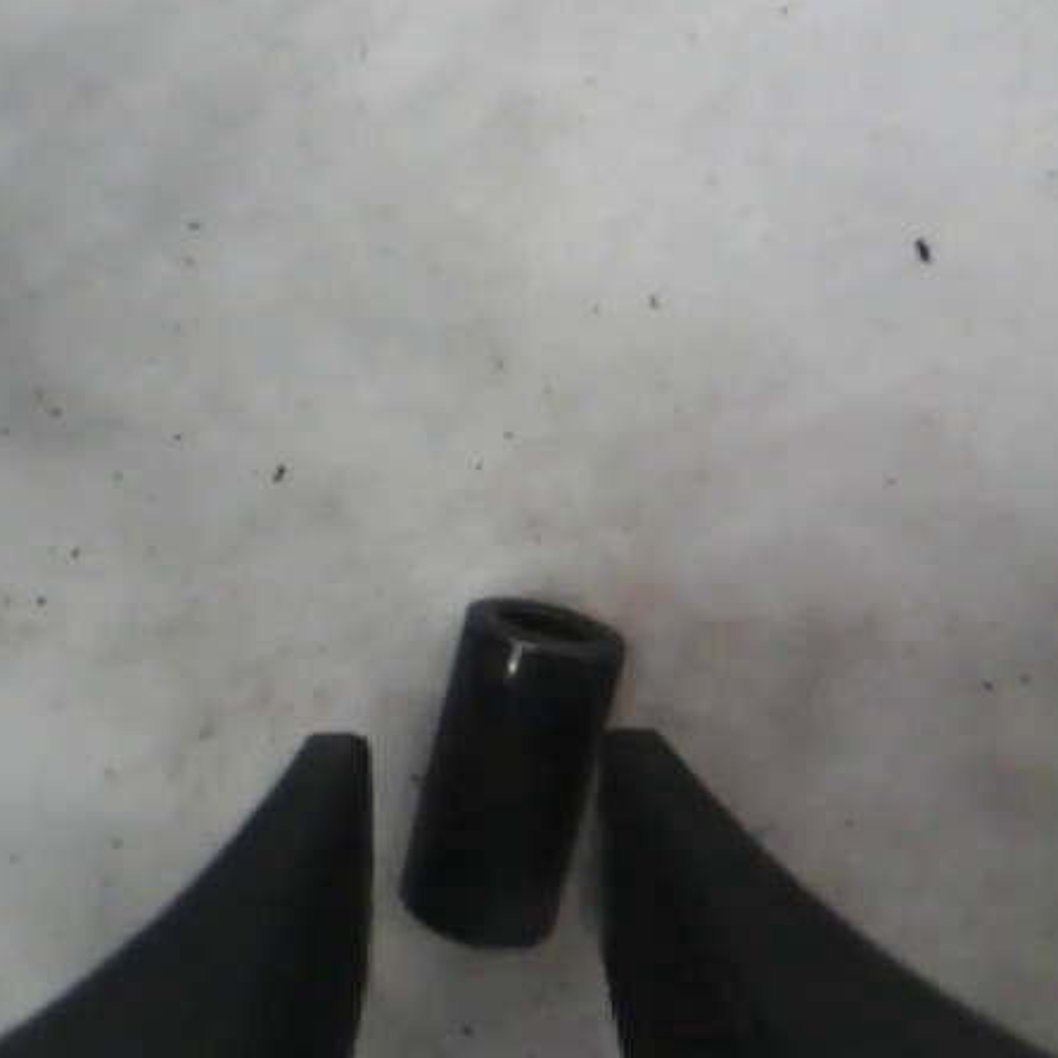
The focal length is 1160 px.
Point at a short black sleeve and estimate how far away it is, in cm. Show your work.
Location: (508, 772)
Endpoints: (463, 944), (553, 607)
Apparent size = √((553 - 463)² + (944 - 607)²) = 349 px
Actual size ≈ 3.6 cm
Distance = focal length · actual size / apparent size = 1160 · 3.6 / 349 = 12.0 cm
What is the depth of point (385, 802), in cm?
13.6
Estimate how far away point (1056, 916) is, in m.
0.130
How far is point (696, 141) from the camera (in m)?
0.126
